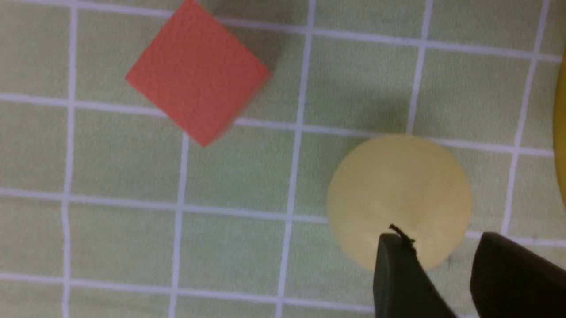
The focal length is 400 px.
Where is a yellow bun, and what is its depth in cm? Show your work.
Location: (399, 184)
Opposite edges: (326, 204), (471, 200)
Size in pixels = sqrt((471 - 326)^2 + (204 - 200)^2) = 145 px
Physical size ≈ 5.3 cm
Depth = focal length * physical size / size in pixels = 400 * 5.3 / 145 = 14.6 cm
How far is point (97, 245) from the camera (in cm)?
17.4
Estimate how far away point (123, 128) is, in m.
0.168
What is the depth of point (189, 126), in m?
0.133
